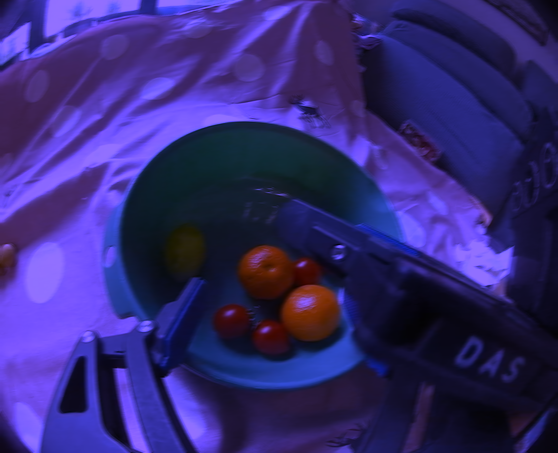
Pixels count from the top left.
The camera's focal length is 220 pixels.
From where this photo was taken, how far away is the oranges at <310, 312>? 0.149 meters.
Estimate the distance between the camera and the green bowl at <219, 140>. Around 0.186 meters.
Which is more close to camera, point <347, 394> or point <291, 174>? Point <347, 394> is nearer the lens.
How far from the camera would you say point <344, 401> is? 0.139 meters.
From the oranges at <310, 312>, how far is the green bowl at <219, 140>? Approximately 0.163 meters.
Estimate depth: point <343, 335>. The camera is 0.151 meters from point <343, 335>.
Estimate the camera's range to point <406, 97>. About 0.483 meters.
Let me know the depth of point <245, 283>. Somewhere near 0.167 meters.
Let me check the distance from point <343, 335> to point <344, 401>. About 0.066 meters.
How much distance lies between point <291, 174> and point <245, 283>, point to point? Straight line: 0.128 meters.
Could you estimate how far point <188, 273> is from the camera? Its depth is about 0.164 meters.
